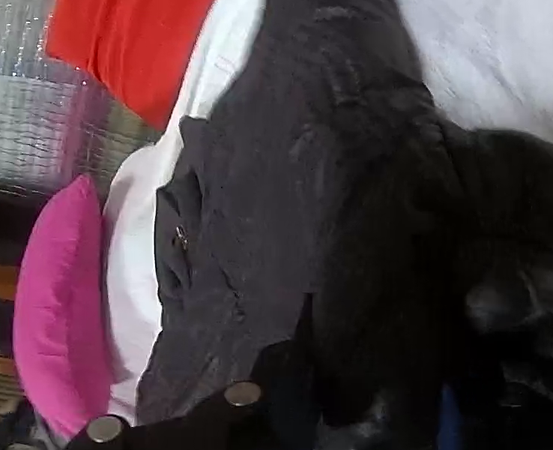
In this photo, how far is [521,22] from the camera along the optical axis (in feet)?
0.415

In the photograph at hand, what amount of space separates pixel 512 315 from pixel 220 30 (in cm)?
46.1

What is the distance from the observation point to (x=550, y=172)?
8.3 centimetres

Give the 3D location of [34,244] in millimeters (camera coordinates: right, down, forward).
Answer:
(-367, 36, 623)

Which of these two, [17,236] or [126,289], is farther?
[17,236]

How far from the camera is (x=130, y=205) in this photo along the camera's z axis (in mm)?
616

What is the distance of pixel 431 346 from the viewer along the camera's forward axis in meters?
0.087

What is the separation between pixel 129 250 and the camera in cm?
59.9

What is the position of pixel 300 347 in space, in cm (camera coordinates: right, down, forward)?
(0.5, 2.7, 10.0)

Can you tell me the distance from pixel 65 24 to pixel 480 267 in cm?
86.3

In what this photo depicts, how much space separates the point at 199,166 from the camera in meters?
0.357

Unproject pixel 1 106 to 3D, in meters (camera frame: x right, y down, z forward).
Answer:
(-0.611, -0.232, 0.848)

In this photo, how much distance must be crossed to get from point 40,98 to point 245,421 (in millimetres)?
985

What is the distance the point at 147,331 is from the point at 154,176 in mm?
209

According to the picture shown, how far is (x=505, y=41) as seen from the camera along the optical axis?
0.133 meters

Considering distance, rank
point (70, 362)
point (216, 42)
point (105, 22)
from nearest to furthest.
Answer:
point (216, 42) < point (70, 362) < point (105, 22)

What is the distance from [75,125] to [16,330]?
1.580 ft

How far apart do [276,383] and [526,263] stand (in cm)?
5.4

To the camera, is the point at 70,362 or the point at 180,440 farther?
the point at 70,362

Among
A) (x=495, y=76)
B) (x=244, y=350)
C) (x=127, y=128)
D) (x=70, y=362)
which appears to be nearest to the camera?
(x=495, y=76)

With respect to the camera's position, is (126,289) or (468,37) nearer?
(468,37)

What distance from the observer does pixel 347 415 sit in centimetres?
9.2

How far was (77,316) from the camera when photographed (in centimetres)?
59.1
